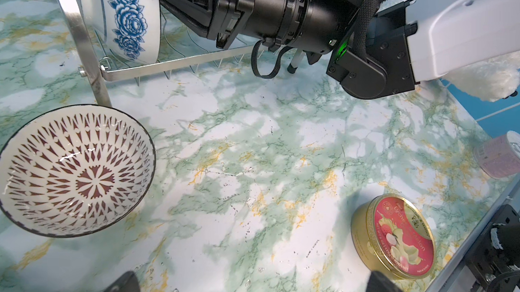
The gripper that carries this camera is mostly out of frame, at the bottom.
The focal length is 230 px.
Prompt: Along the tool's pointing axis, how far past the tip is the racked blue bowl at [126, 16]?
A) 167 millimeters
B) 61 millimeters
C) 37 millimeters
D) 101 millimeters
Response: A

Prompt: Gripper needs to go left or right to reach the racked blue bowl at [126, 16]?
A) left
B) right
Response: A

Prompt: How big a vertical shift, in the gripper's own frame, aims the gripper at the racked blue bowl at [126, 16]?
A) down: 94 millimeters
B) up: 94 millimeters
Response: B

